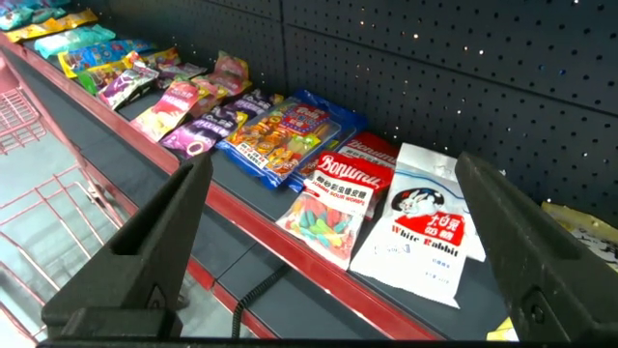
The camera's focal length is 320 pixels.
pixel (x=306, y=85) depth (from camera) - 69 cm
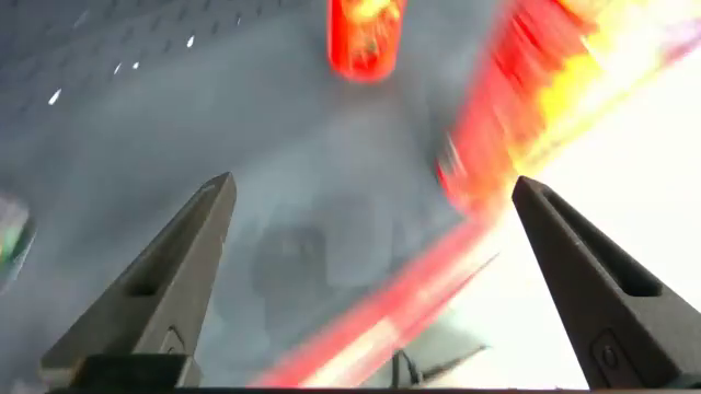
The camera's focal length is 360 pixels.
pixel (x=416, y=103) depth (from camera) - 32 cm
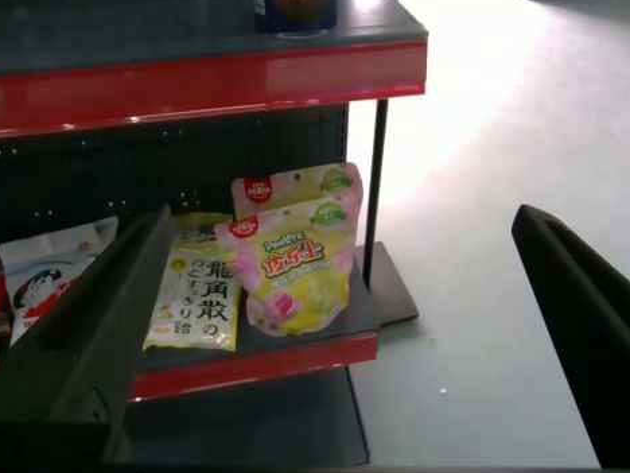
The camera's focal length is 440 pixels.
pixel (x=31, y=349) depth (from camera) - 8 cm
